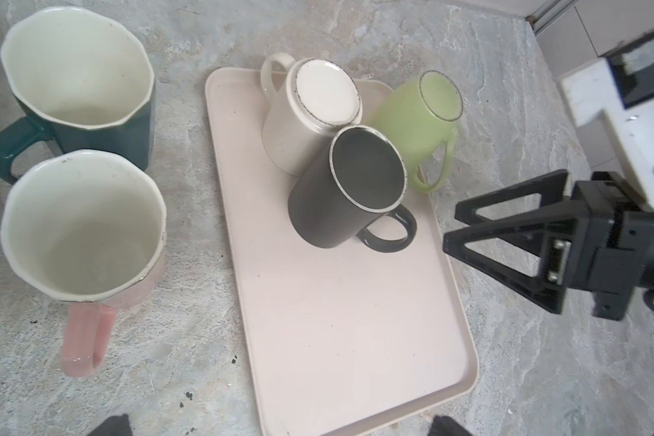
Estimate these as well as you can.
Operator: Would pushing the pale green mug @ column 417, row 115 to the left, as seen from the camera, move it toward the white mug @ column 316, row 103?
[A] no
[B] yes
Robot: B
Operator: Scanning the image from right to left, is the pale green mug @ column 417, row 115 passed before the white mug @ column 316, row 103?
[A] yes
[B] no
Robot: A
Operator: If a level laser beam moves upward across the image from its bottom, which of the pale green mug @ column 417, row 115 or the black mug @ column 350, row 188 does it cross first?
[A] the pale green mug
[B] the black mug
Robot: B
